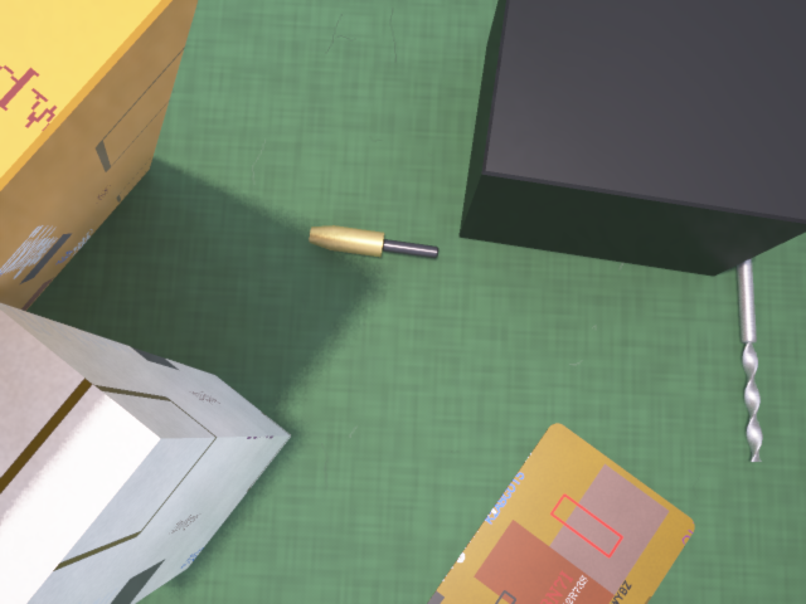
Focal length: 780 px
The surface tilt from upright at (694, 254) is 0 deg.
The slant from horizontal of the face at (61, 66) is 23 deg.
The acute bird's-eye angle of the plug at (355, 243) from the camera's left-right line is 8 deg.
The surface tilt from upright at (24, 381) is 90 deg.
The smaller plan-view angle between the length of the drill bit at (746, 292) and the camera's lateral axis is 89 deg.
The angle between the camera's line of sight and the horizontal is 80 deg.
